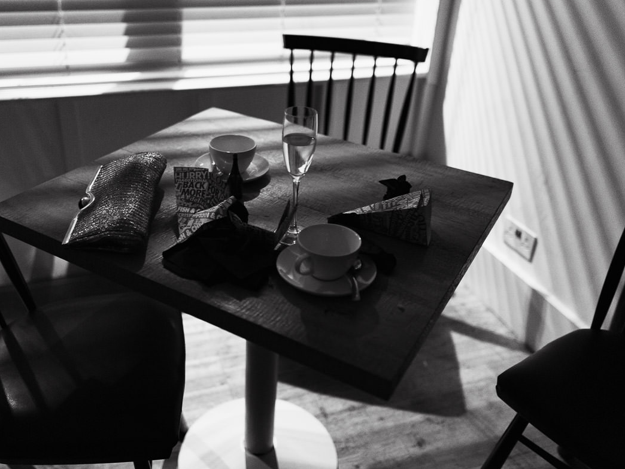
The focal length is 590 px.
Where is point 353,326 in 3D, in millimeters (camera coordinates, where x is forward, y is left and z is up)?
(939, -63, -144)

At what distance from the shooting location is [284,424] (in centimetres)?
171

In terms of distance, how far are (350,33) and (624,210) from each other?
4.24 ft

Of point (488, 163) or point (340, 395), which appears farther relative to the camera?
point (488, 163)

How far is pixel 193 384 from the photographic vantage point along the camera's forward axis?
186cm

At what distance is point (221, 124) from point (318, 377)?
2.81 feet

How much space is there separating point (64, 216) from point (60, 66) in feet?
3.88

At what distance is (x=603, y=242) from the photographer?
177cm

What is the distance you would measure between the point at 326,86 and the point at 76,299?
1.30 m

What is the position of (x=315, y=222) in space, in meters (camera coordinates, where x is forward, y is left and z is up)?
(1.22, -0.01, 0.02)

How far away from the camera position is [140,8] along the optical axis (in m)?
2.12

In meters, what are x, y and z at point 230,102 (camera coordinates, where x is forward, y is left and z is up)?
(2.27, 0.32, 0.51)

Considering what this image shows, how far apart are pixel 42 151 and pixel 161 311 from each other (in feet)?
3.53

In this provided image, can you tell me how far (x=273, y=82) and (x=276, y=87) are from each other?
0.02 metres

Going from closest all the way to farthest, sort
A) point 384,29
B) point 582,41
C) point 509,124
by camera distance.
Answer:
1. point 582,41
2. point 509,124
3. point 384,29

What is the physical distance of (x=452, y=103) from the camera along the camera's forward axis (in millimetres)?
2441

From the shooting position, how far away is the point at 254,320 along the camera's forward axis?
935 mm

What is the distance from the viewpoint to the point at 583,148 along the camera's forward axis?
180 centimetres

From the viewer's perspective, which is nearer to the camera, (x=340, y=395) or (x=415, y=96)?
(x=340, y=395)

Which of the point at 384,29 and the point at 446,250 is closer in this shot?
the point at 446,250

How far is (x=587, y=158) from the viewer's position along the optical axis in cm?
179

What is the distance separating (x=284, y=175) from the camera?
141 cm

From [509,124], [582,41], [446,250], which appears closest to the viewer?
[446,250]
